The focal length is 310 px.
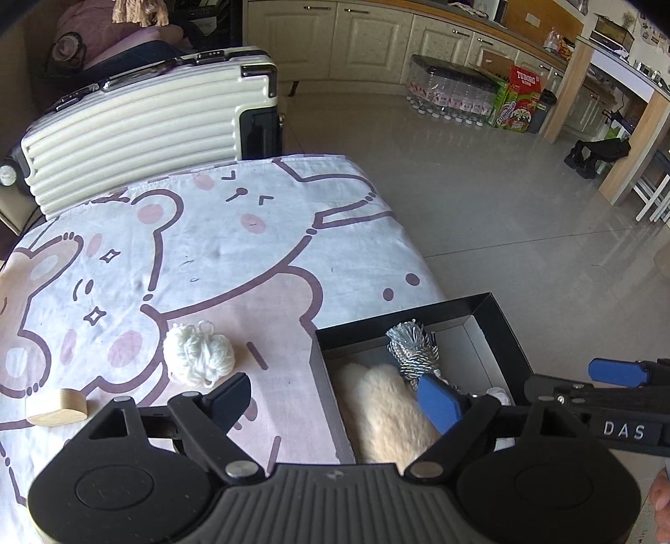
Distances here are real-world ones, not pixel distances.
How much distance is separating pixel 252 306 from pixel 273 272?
5.2 cm

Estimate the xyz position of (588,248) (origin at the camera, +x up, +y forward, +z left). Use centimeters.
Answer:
(19.1, 78.7, -86.5)

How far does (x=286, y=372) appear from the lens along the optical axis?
0.303 m

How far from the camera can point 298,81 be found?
1.071 metres

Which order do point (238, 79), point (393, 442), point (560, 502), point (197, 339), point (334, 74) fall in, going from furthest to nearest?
1. point (334, 74)
2. point (238, 79)
3. point (197, 339)
4. point (393, 442)
5. point (560, 502)

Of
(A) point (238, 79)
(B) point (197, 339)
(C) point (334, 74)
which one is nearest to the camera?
(B) point (197, 339)

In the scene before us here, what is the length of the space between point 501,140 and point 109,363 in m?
1.560

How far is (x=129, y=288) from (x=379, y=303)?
0.313 m

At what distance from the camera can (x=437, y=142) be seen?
992 millimetres

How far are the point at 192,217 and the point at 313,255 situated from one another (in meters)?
0.193

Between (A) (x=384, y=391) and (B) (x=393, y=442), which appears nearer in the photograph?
(B) (x=393, y=442)

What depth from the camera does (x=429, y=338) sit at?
0.298 meters

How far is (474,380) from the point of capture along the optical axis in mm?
319

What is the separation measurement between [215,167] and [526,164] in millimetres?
1221

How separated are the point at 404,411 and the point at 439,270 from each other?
473 millimetres

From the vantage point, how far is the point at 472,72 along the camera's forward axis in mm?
1017

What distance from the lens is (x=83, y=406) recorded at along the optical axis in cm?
23.4

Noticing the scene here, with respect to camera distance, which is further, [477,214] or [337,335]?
[477,214]

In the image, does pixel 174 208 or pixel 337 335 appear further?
pixel 174 208

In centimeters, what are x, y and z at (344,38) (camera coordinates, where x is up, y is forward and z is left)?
(109.5, 93.4, -4.2)

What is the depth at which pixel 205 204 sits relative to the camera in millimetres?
426

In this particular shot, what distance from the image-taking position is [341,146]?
87.7cm

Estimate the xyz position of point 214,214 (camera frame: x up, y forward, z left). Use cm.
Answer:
(13.1, 41.7, 17.3)
